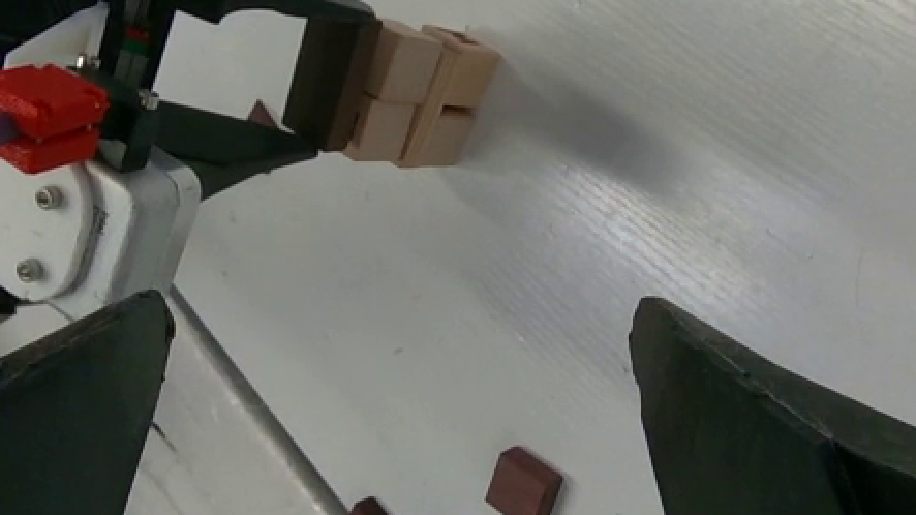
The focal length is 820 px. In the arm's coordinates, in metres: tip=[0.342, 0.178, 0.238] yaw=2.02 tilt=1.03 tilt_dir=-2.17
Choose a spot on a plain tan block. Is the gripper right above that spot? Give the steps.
Plain tan block: at (383, 123)
Spot straight below the gripper: (782, 242)
Error right in the picture ~ -0.153 m
Error up in the picture ~ 0.051 m
Picture right, in the arm's axes = (cos(yaw), sin(yaw)) = (cos(2.02), sin(2.02)) = (-0.434, 0.901)
Picture up, in the arm's axes = (-sin(yaw), cos(yaw)) = (-0.901, -0.434)
Move = error right * picture right + error up * picture up = -0.153 * (-0.434, 0.901) + 0.051 * (-0.901, -0.434) = (0.020, -0.160) m
New position = tip + move = (0.342, 0.178) + (0.020, -0.160) = (0.362, 0.018) m
Distance to move = sqrt(0.020**2 + (-0.160)**2) = 0.161 m
Lined up (within 0.02 m)? 0.161 >= 0.02, so no
